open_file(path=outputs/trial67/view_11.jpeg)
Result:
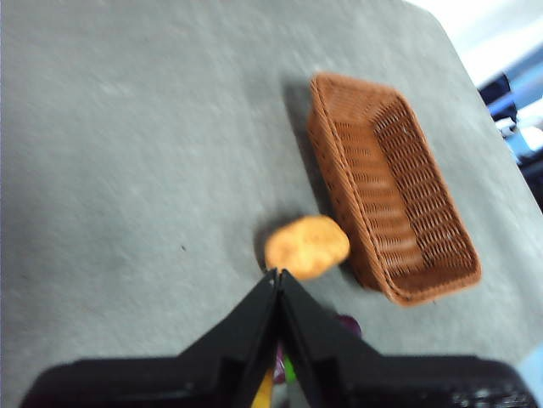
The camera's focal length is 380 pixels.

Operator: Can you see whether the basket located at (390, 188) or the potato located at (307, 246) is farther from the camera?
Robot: The basket.
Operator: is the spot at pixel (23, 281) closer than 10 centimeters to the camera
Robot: No.
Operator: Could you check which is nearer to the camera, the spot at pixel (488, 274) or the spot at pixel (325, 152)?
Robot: The spot at pixel (325, 152).
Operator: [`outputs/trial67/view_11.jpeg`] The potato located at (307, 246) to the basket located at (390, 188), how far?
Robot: 24.0 centimeters.
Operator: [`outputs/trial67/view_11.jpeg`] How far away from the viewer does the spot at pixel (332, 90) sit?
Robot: 48.4 centimeters.
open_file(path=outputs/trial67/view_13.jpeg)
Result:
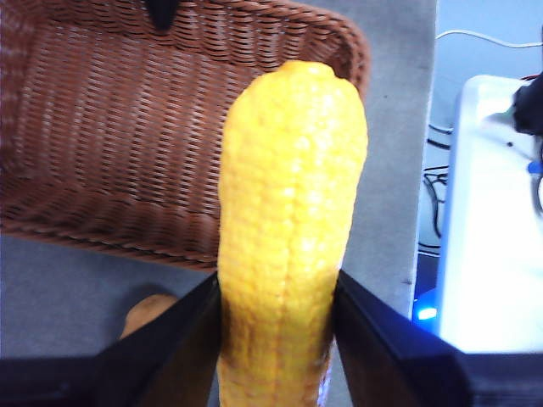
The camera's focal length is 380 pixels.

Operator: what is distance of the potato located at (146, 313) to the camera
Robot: 33.0 centimeters.
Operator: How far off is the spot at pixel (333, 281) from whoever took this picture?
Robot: 11.0 centimeters.
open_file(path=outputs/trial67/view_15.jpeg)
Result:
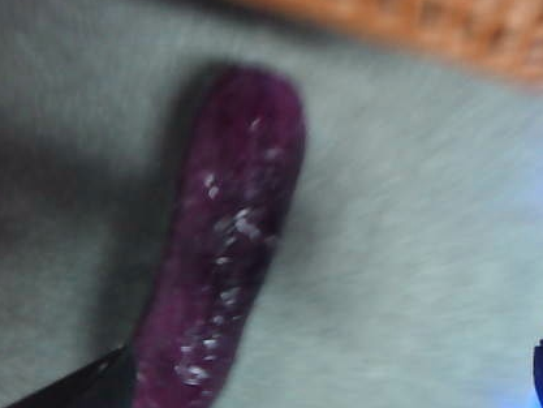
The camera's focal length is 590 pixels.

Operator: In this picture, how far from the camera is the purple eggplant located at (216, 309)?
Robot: 17.7 centimeters.
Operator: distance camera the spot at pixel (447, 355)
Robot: 21.3 centimeters.
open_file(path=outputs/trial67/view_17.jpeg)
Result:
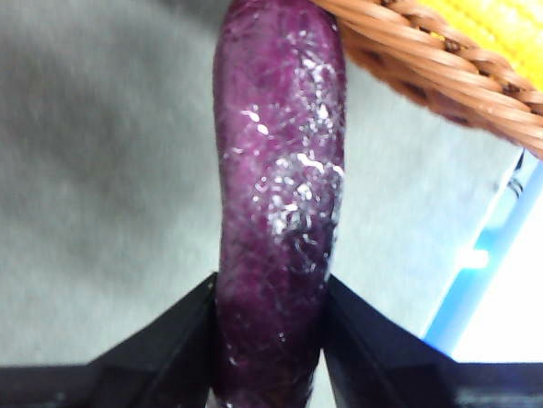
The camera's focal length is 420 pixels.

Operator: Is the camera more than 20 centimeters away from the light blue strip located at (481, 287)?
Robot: Yes.
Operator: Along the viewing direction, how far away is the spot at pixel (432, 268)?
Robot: 28.6 centimeters.
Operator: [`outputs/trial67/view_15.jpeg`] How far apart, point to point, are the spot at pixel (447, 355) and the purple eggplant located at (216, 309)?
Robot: 9.3 centimeters.
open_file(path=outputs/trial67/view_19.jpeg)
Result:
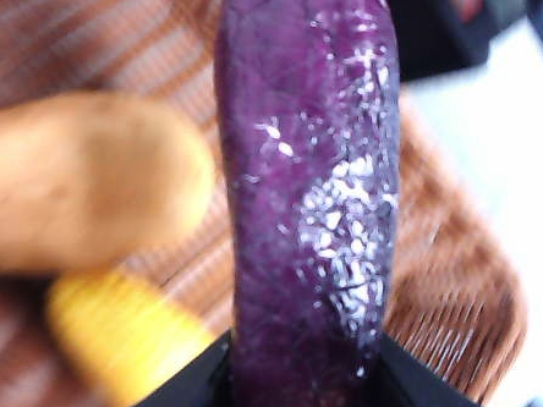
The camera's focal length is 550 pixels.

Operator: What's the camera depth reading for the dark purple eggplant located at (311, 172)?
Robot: 8.5 centimeters.
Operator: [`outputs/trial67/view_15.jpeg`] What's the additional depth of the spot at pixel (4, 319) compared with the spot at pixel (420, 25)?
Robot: 3.9 centimeters.
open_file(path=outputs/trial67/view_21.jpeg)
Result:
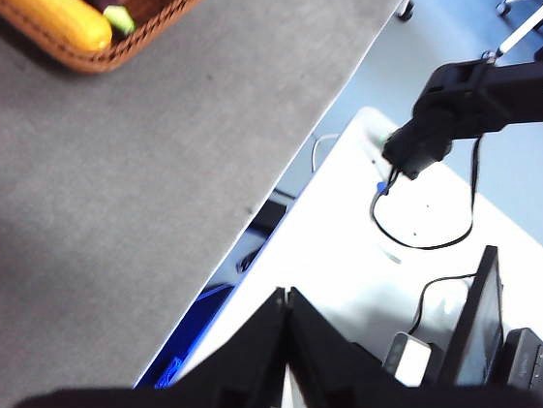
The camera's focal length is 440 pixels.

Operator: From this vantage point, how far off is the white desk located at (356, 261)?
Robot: 48.7 centimeters.
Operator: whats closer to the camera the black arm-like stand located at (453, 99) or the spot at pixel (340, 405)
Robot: The spot at pixel (340, 405).
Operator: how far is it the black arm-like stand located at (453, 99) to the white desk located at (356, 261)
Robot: 19.4 centimeters.
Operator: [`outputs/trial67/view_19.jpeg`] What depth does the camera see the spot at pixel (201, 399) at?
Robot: 9.1 centimeters.
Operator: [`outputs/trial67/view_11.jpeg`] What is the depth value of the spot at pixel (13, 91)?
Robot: 31.4 centimeters.
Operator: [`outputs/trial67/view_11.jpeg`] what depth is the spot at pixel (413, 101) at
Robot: 70.8 centimeters.
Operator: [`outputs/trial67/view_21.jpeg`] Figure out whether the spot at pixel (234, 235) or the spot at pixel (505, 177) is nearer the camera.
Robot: The spot at pixel (234, 235).
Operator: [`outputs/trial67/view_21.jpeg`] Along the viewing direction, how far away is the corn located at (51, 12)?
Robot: 38.7 centimeters.
